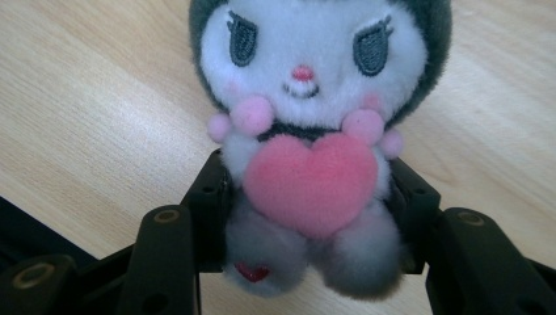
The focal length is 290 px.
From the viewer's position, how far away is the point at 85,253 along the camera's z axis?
0.154 meters

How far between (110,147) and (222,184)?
3.65 inches

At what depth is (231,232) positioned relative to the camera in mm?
78

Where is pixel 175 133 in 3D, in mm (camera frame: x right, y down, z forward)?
(-50, -12, 139)

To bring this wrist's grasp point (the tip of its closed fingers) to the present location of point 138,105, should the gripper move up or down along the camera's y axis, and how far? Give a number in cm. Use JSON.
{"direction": "up", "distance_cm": 3.2}

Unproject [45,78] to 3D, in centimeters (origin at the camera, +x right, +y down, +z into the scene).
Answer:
(-11.6, -3.9, 14.1)

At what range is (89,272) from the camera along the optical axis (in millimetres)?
63

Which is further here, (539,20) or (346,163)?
(539,20)

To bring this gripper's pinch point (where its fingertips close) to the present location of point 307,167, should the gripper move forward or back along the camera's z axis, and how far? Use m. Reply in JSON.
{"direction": "back", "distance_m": 0.042}

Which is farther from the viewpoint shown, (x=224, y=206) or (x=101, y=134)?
(x=101, y=134)

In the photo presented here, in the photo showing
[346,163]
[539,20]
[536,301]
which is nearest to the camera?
[536,301]

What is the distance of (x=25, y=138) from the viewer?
0.477 ft

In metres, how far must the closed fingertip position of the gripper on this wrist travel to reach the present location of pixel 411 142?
0.057

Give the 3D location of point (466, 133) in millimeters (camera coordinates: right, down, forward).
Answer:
(86, -11, 129)

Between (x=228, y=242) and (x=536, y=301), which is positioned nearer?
(x=536, y=301)

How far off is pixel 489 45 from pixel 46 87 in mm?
210

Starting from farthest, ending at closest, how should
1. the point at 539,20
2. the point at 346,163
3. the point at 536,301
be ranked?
the point at 539,20 > the point at 346,163 > the point at 536,301

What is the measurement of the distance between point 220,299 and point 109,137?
0.327 feet

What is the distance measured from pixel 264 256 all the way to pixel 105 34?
0.132m

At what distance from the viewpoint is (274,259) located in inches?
2.92

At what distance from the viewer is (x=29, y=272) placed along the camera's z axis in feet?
0.178

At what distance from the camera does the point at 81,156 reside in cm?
14.4

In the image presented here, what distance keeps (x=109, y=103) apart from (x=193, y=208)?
0.322ft

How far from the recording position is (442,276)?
0.065 meters

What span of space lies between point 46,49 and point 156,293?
0.151 m

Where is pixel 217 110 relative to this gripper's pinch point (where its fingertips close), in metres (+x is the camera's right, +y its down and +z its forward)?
(-0.038, -0.029, 0.024)

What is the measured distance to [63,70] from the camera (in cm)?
14.0
